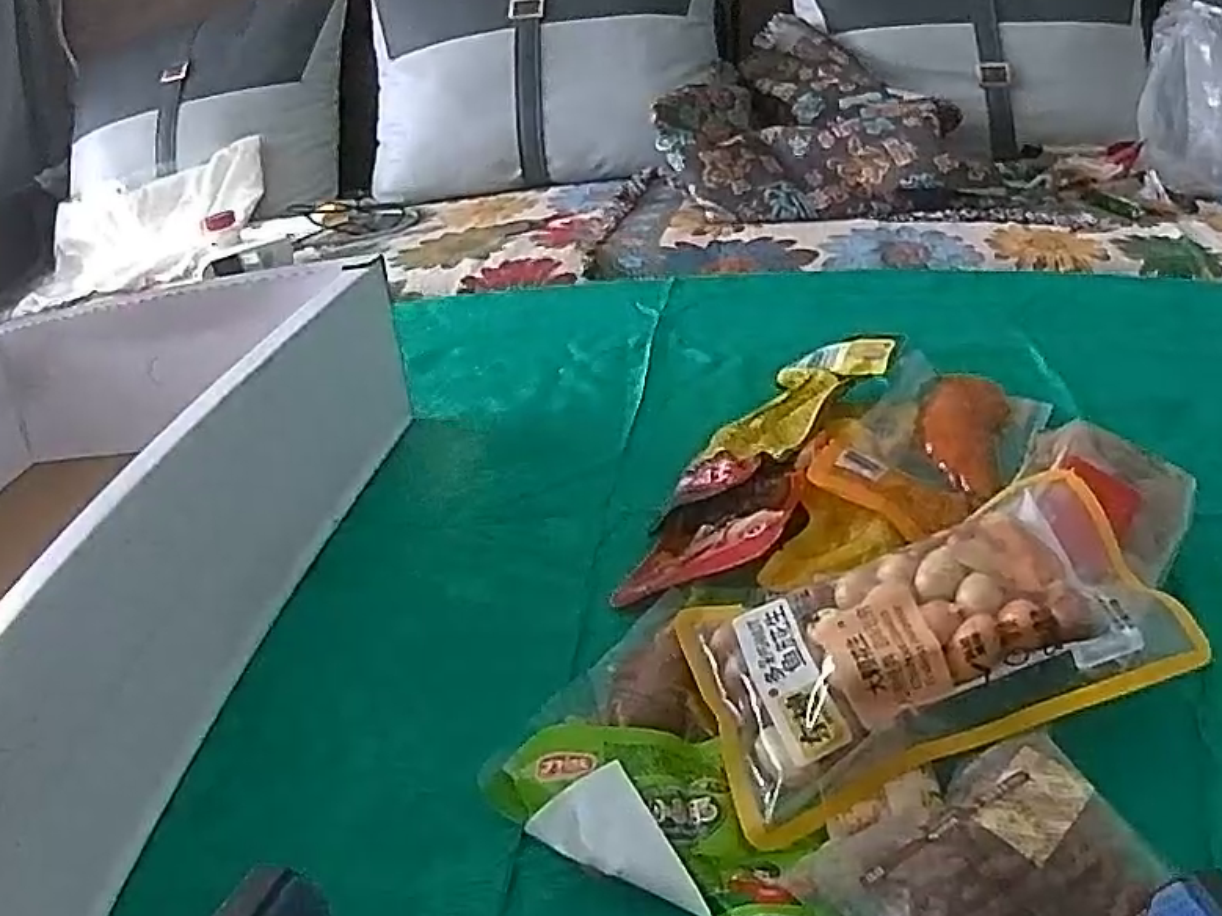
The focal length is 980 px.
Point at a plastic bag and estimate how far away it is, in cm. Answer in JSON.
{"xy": [1012, 618], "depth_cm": 28.1}
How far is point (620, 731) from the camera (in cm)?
29.9
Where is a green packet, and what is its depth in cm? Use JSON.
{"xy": [628, 803], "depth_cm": 27.2}
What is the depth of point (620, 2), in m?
1.255
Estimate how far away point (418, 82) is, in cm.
130.1
